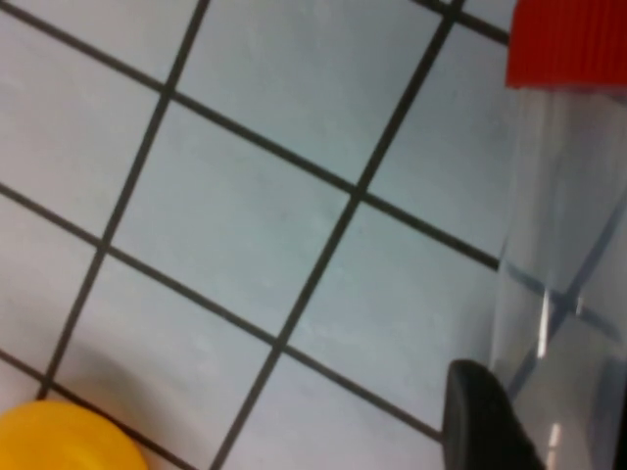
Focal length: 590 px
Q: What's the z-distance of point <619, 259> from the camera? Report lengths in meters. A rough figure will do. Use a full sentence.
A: Relative to the camera, point <619, 259> sits at a depth of 0.13 m.
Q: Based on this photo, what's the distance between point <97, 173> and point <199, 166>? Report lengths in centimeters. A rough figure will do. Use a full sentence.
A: The direct distance between point <97, 173> and point <199, 166> works out to 3 cm.
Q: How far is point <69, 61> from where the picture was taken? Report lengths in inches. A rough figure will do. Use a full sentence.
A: Point <69, 61> has a depth from the camera of 6 in.
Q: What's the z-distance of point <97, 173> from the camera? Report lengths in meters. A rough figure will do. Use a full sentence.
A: Relative to the camera, point <97, 173> sits at a depth of 0.15 m.
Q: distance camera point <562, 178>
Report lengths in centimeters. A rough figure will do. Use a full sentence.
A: The depth of point <562, 178> is 13 cm.
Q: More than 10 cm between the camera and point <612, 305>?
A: yes
